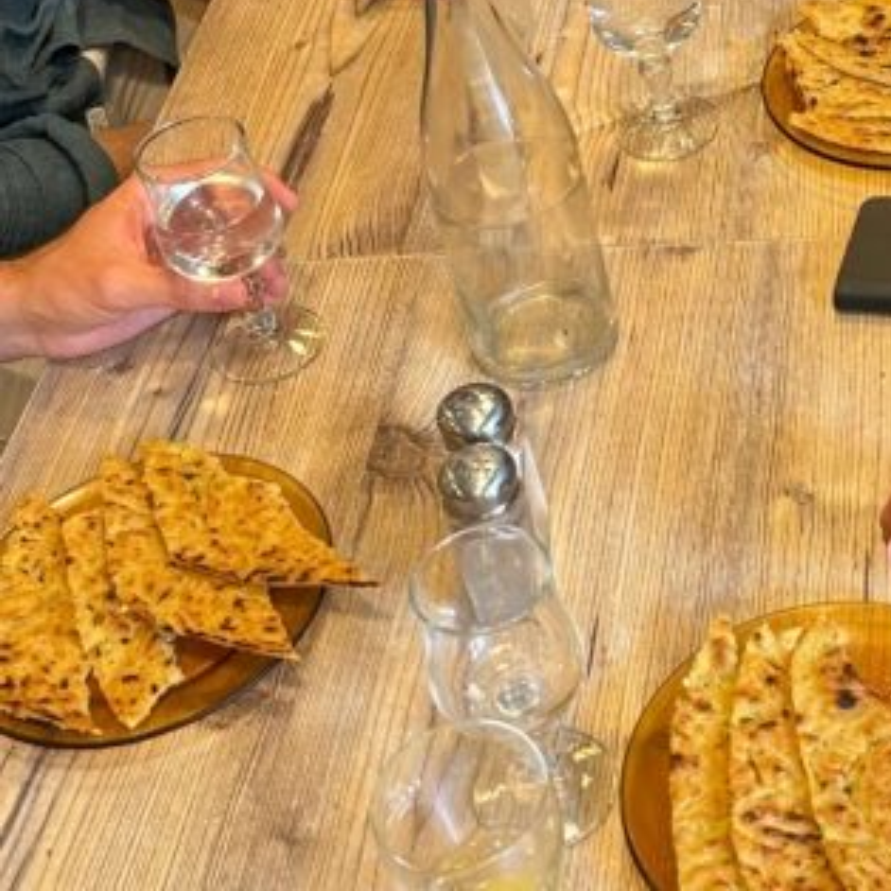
### The drinking glass at [509, 654]: how wide?
Approximately 6.5 cm

### Which has the larger distance to the camera, the drinking glass at [509, 654] or the glass carafe?
The glass carafe

